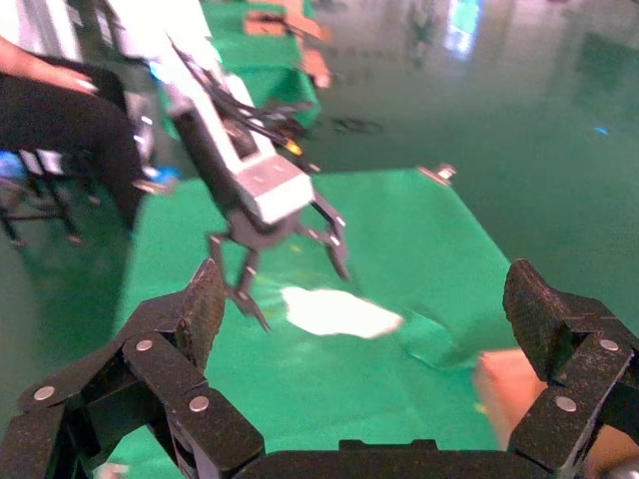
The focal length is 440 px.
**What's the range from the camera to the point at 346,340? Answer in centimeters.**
57.6 centimeters

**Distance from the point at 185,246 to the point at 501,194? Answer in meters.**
1.661 meters

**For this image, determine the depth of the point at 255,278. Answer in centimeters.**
65.9 centimeters

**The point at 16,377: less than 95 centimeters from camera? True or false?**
false

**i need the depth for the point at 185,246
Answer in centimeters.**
71.0 centimeters

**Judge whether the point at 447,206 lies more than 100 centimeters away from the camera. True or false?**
false

